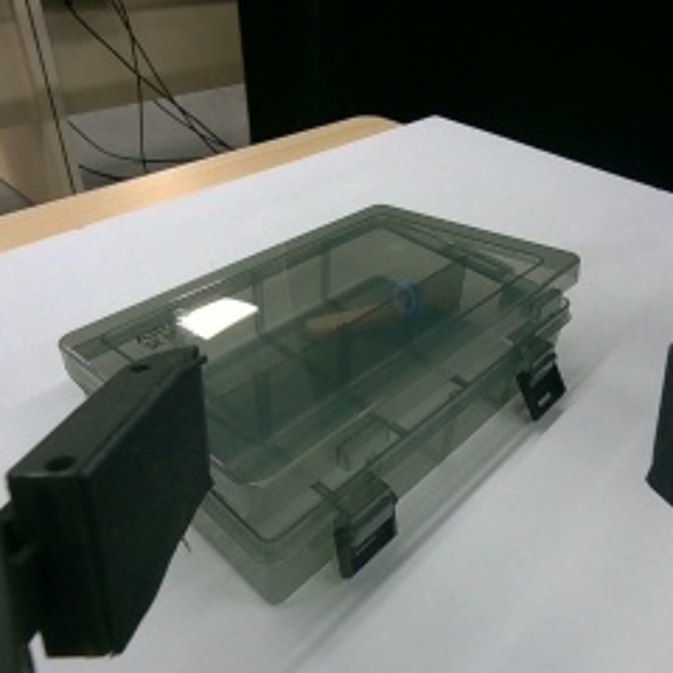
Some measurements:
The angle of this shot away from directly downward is 53 degrees.
